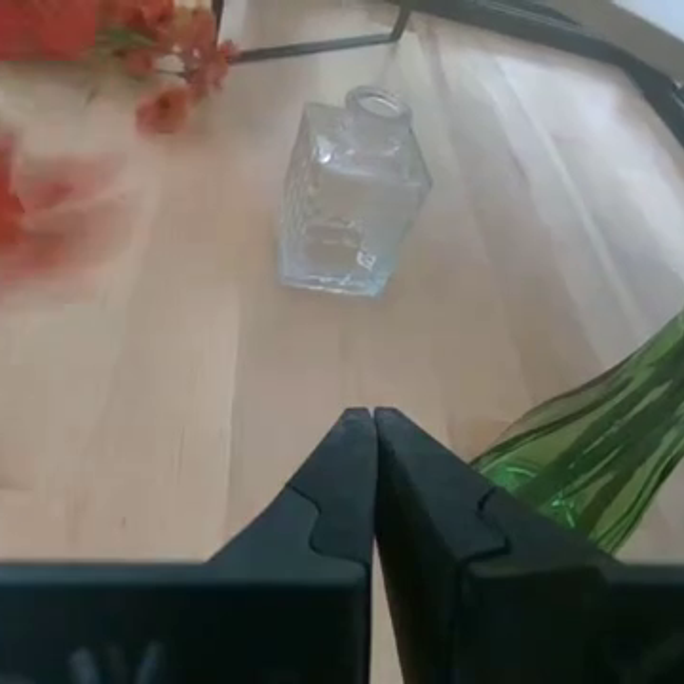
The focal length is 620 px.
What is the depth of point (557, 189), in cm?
43.0
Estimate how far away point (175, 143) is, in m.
0.348
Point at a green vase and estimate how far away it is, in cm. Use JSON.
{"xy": [584, 458], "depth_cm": 20.3}
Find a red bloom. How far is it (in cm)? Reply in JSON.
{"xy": [162, 114], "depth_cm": 36.4}
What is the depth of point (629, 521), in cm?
20.0
